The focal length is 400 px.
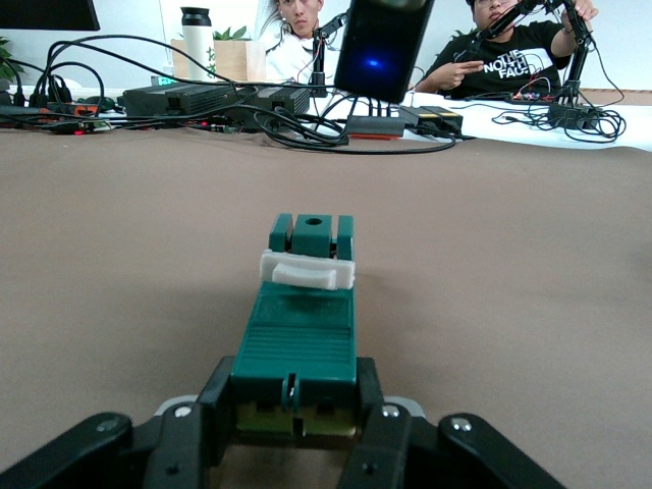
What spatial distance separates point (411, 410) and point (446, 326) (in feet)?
0.210

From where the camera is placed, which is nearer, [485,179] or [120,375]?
[120,375]

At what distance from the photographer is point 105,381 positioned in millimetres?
167

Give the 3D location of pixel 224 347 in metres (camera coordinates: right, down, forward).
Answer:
(-0.050, 0.047, 0.188)

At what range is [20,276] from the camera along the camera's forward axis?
0.788 feet

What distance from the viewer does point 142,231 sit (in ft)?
0.985

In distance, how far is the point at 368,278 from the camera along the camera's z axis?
0.246 m

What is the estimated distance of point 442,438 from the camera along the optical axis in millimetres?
108

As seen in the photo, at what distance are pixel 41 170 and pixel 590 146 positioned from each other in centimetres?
74.9

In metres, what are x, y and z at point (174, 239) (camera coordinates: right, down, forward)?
(-0.113, -0.007, 0.289)

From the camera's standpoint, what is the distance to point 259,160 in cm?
48.7

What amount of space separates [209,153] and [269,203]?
0.665ft

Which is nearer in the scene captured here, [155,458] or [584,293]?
[155,458]

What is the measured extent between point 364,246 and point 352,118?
1.356 ft

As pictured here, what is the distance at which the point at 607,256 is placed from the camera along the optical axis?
0.278 m

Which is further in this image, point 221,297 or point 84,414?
point 221,297

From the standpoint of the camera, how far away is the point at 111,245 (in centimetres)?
28.0
